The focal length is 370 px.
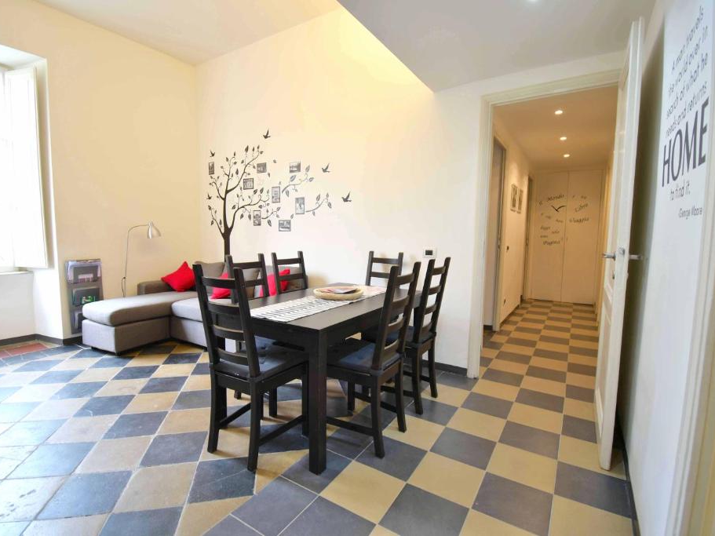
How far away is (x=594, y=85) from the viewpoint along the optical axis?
256 cm

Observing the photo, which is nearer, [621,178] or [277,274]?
[621,178]

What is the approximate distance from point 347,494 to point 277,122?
361 centimetres

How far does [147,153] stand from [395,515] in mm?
4475

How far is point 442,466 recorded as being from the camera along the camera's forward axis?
1.87 metres

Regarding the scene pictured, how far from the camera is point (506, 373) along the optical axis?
3.13 m

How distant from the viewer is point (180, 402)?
8.08 ft

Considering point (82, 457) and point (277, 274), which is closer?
point (82, 457)

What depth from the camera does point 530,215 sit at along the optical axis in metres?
6.58

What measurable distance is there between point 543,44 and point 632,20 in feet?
1.45

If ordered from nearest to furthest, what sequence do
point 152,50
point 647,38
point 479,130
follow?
point 647,38
point 479,130
point 152,50

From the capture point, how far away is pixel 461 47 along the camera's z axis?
235 cm

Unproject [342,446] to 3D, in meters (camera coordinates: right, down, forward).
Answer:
(-0.09, 0.98, 2.00)

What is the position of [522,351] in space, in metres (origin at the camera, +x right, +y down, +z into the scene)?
(1.63, 0.83, 3.71)

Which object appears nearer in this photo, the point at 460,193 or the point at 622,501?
the point at 622,501

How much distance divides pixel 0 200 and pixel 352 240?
3593 millimetres

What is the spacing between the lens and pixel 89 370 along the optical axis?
9.74 ft

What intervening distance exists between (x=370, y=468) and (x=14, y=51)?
4.60m

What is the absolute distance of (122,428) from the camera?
2.11 meters

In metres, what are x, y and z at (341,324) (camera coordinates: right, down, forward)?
(-0.08, 0.29, 1.85)

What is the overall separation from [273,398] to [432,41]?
2.42 m

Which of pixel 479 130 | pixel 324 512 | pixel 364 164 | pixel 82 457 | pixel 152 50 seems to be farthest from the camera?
pixel 152 50

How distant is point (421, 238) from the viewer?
10.5 ft
